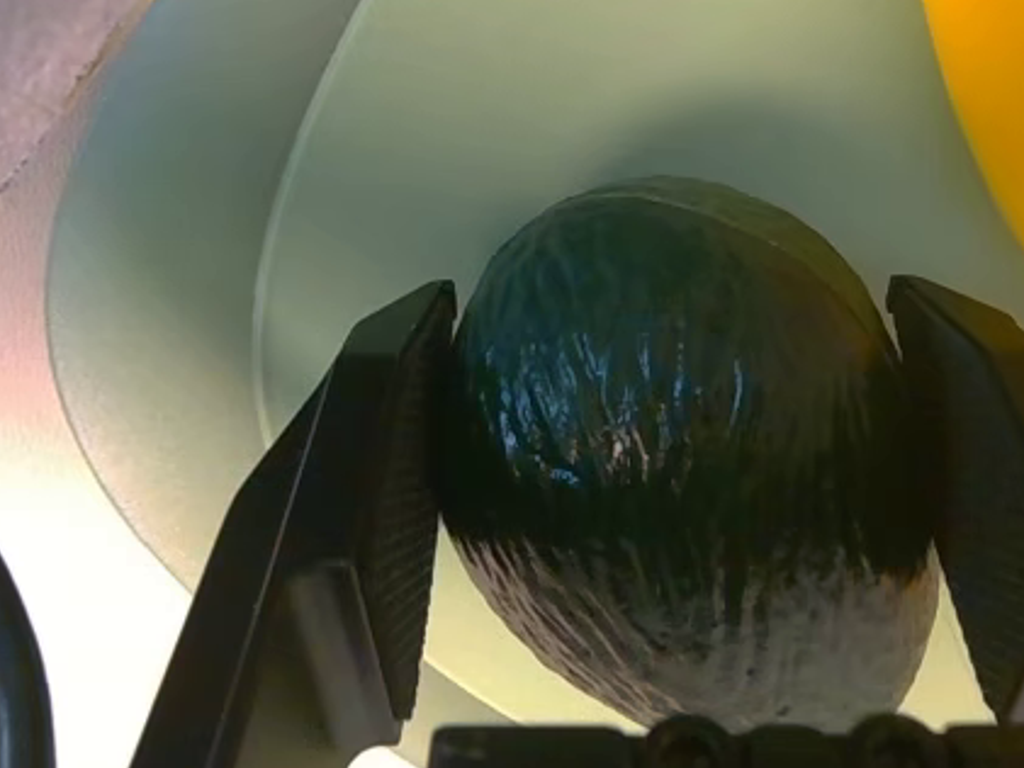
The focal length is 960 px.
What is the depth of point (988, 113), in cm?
13.0
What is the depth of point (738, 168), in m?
0.14
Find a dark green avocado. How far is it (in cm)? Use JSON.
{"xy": [687, 472], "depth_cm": 9.6}
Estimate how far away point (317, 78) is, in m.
0.13
